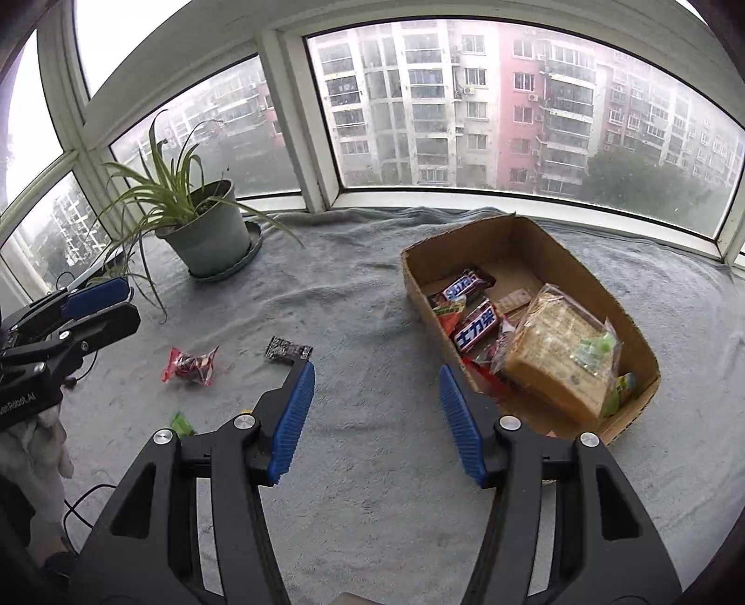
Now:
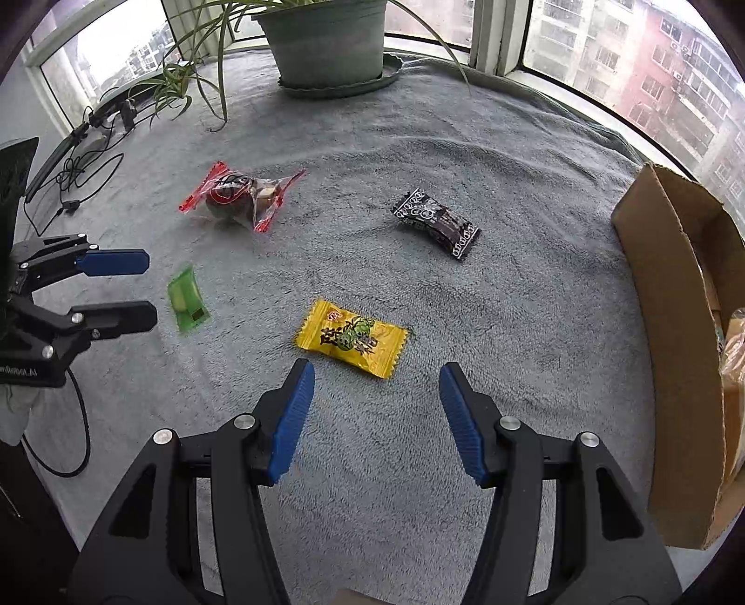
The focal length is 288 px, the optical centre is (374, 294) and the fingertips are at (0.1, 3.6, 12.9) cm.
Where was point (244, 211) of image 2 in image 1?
[197, 376]
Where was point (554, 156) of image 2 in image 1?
[363, 266]
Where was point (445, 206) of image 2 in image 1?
[290, 341]
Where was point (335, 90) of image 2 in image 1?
[224, 274]
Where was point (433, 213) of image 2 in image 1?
[283, 349]
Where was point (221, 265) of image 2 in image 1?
[195, 406]
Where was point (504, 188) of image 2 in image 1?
[326, 312]
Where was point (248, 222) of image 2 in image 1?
[200, 381]
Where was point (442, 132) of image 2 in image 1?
[289, 287]
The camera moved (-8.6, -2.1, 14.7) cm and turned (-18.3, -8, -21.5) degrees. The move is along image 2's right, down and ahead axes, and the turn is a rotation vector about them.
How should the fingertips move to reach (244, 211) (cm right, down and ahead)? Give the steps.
In image 1: (197, 376)
Lens distortion: too large to triangulate
Depth by eye ≈ 15.9 cm
Right of the camera ≈ -8.0 cm
Down from the camera ≈ -5.1 cm
From the fingertips = (right, down, depth) − fingertips = (-8.0, -5.1, 15.9) − (0.1, 3.6, 12.9) = (-8.1, -8.7, 3.0) cm
If I closed now, would that point be between the fingertips? no
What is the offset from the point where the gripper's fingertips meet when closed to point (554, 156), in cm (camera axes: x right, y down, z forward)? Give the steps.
In image 1: (363, 266)
Lens distortion: too large to triangulate
Depth by eye ≈ 19.4 cm
Right of the camera ≈ 15.8 cm
Down from the camera ≈ -12.1 cm
From the fingertips = (right, down, depth) − fingertips = (15.8, -12.1, 19.4) − (0.1, 3.6, 12.9) = (15.7, -15.7, 6.5) cm
If I closed now, would that point be between the fingertips? no
